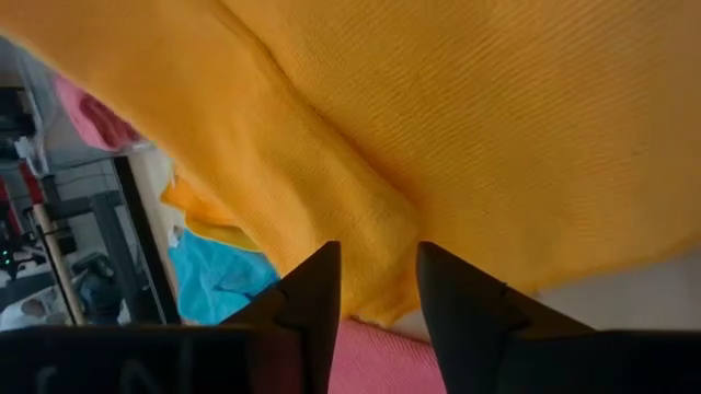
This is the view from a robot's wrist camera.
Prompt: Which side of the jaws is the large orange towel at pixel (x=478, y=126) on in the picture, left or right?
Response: right

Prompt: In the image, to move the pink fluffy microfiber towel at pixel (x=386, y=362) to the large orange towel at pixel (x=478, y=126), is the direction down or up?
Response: up

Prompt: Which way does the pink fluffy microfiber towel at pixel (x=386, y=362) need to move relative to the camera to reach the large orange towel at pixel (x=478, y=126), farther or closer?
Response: closer

